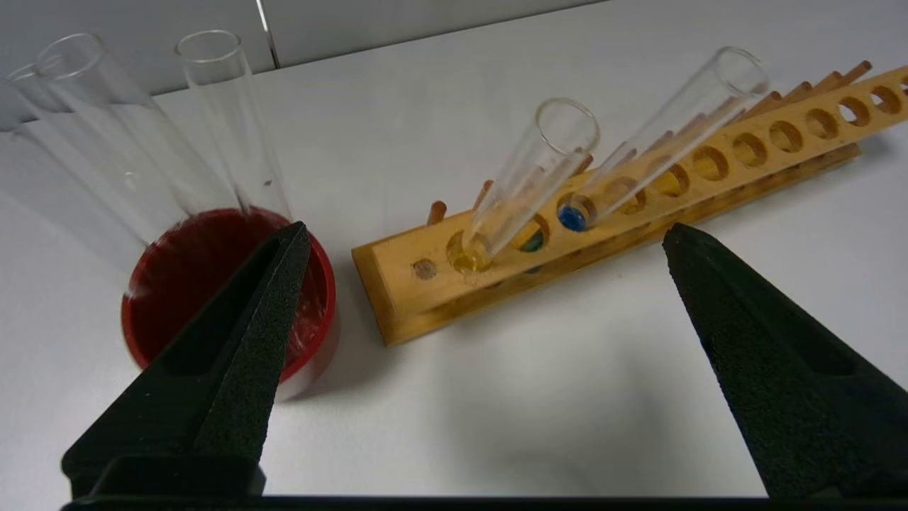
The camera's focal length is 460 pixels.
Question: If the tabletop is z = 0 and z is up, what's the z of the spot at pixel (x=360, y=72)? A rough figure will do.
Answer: Approximately 0 inches.

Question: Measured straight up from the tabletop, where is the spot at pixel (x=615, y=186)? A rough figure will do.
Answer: Approximately 4 inches.

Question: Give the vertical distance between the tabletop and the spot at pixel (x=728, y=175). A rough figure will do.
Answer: Approximately 3 inches.

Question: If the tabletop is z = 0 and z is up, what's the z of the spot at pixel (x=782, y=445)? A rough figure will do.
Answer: Approximately 8 inches.

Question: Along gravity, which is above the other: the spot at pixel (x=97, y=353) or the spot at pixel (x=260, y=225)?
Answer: The spot at pixel (x=260, y=225).

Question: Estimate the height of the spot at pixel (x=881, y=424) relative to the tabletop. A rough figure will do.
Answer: Approximately 9 inches.

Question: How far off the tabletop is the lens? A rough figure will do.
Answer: Approximately 11 inches.

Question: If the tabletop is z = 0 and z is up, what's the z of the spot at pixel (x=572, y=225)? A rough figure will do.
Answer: Approximately 3 inches.

